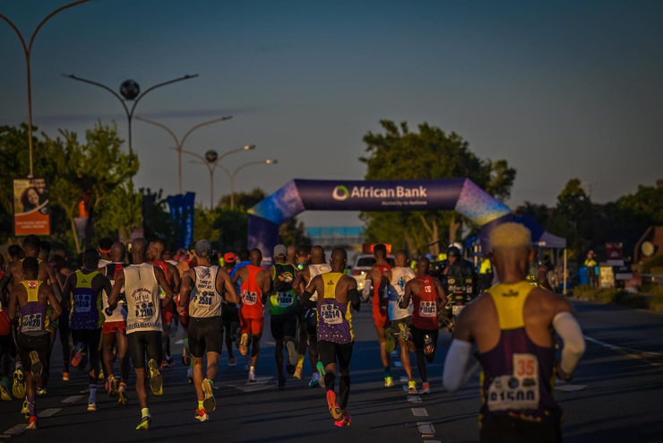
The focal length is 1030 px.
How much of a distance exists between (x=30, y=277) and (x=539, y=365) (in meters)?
7.51

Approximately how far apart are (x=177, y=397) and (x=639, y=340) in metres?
11.1

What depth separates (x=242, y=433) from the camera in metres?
10.0

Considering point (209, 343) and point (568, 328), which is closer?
point (568, 328)

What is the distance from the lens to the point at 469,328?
490 cm

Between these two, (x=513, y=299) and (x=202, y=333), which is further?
(x=202, y=333)

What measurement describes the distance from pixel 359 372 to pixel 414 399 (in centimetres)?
313

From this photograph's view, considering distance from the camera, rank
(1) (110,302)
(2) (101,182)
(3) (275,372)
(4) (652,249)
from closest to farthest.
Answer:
(1) (110,302) < (3) (275,372) < (2) (101,182) < (4) (652,249)

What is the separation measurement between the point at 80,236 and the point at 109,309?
86.3 ft

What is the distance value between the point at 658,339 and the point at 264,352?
26.0 feet

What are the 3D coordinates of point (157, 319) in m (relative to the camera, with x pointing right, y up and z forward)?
(-1.80, -1.01, 10.69)

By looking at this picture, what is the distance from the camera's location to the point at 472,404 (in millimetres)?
12047

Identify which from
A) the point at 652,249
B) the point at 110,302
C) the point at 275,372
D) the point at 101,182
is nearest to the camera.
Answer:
the point at 110,302

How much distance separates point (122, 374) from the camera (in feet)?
39.5

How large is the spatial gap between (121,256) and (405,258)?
3.89 meters

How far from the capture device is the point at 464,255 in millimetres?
45656

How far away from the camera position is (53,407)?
12164 mm

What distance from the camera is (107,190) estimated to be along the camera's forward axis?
47812 mm

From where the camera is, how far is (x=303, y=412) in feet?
37.4

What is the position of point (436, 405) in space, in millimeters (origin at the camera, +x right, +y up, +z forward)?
(1215, -2126, 11930)

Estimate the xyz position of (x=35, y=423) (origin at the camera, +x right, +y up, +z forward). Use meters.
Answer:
(-3.02, -2.06, 10.53)

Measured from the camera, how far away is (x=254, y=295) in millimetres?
14484

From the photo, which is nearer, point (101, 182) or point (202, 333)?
point (202, 333)
